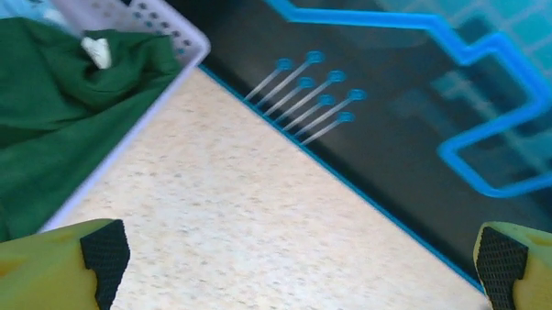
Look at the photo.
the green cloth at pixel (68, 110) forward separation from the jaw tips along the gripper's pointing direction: 18.1 centimetres.
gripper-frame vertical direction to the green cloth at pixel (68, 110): Down.
